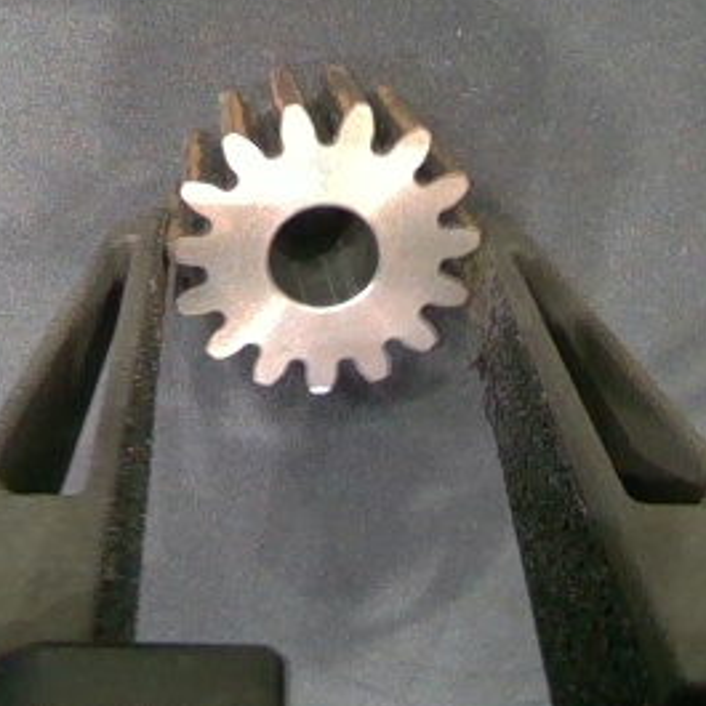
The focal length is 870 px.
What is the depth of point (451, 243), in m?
0.119
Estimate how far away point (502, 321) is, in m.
0.108
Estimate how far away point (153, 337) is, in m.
0.105
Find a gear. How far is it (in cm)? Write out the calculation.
Pixel: (368, 275)
Endpoints: (254, 142), (387, 341)
Size in the image = √((387 − 254)² + (341 − 142)²) = 239 px
Actual size ≈ 3.4 cm
Distance from the camera = focal length × actual size / size in the image = 870 × 3.4 / 239 = 12.4 cm
